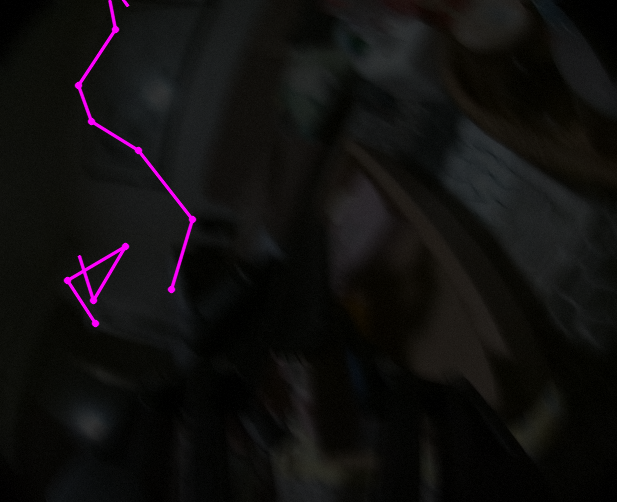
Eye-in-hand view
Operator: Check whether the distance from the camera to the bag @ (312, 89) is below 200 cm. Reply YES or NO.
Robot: YES
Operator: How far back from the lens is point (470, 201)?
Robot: 19.9 cm
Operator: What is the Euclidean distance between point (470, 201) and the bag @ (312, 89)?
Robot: 87.8 cm
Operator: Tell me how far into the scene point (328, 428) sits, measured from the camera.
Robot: 22.3 cm
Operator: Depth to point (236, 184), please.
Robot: 166.9 cm
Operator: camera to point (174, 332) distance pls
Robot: 180.9 cm
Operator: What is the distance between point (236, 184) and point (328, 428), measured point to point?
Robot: 170.9 cm
